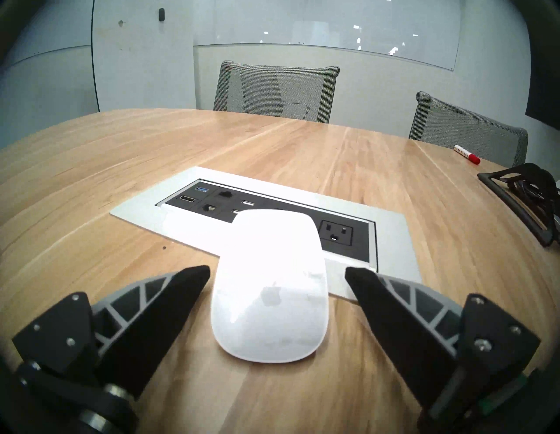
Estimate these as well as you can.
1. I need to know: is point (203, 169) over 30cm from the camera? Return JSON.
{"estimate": false}
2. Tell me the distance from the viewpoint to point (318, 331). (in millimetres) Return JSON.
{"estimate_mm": 90}
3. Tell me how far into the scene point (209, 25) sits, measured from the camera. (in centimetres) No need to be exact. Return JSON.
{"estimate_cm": 210}
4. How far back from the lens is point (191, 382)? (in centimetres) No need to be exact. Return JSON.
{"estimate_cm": 8}
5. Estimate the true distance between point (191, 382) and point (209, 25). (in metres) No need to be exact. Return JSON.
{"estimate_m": 3.09}
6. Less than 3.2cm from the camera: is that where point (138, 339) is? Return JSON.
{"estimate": false}
